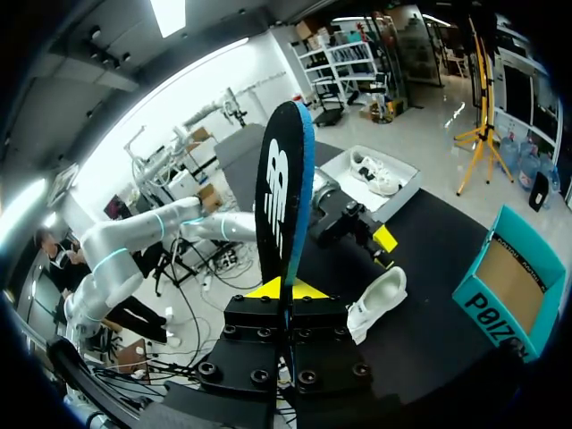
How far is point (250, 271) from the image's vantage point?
1.714 metres

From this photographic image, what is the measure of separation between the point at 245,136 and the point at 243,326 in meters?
2.386

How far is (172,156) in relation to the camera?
142.5cm

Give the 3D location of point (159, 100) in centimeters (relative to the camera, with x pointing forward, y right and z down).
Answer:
(310.7, -298.8, -257.8)

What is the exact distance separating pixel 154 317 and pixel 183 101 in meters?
4.353

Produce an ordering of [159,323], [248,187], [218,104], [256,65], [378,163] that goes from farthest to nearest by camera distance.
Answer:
[256,65] > [159,323] > [218,104] > [248,187] > [378,163]

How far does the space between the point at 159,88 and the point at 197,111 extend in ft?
10.995

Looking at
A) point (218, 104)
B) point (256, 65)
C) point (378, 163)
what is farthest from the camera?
point (256, 65)

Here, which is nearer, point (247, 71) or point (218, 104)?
point (218, 104)

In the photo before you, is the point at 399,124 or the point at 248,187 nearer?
the point at 248,187

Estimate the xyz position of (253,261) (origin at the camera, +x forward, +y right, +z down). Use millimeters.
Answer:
(1784, -333, 493)

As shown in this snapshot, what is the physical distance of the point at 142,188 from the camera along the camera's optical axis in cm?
146.0

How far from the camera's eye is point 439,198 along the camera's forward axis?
1.826 feet

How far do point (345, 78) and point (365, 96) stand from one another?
608 millimetres

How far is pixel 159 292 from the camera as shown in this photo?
2.024 meters

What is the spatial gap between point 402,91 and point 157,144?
5.479m

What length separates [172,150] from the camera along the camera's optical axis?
137.7cm

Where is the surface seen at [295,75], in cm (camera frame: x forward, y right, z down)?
(407.3, 20.8, -357.0)

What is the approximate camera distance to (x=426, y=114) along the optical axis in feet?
7.564

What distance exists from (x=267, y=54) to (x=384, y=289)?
17.457 feet

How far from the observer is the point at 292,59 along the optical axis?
377.9cm

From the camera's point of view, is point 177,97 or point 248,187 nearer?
point 248,187

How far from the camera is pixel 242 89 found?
3297mm
